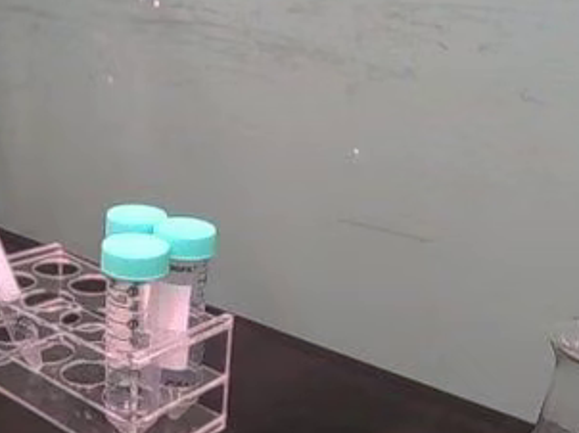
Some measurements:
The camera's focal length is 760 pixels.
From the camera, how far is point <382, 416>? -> 0.474 m
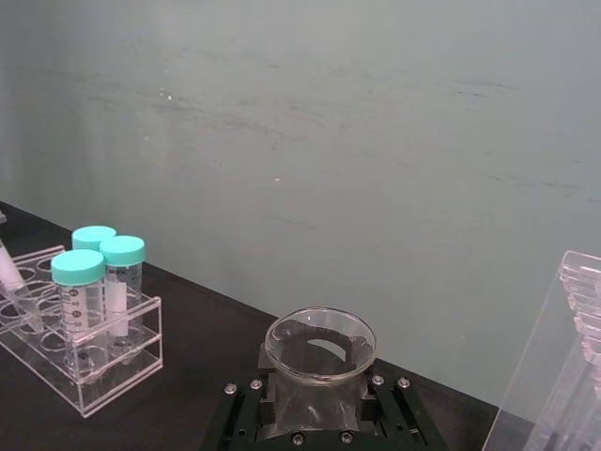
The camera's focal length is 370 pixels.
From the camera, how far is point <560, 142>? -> 0.550 m
